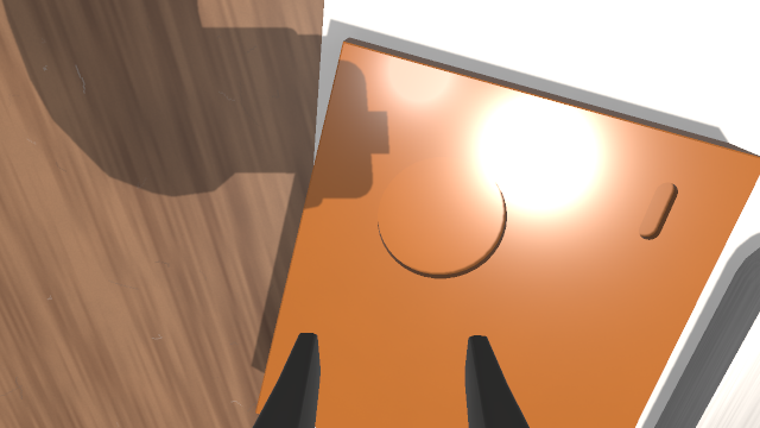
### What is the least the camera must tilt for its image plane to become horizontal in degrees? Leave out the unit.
19

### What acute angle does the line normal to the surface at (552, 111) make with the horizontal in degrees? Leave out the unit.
90

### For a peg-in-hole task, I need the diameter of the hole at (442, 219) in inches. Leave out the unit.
2

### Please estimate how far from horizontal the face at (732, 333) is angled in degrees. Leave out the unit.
90

